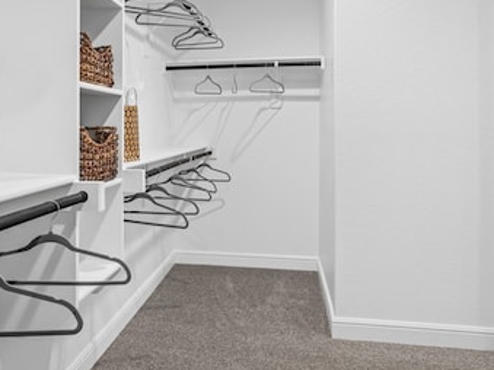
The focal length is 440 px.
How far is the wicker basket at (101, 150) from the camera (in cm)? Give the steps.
Opposite edges: (99, 126), (99, 181)
True size: about 19.2 cm
Apparent size = 181 - 126 = 55 px
Distance from the camera = focal length * true size / apparent size = 440 * 19.2 / 55 = 153.6 cm
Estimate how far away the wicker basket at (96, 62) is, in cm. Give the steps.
Opposite edges: (86, 33), (86, 82)
True size: about 17.5 cm
Apparent size = 82 - 33 = 49 px
Distance from the camera = focal length * true size / apparent size = 440 * 17.5 / 49 = 157.1 cm
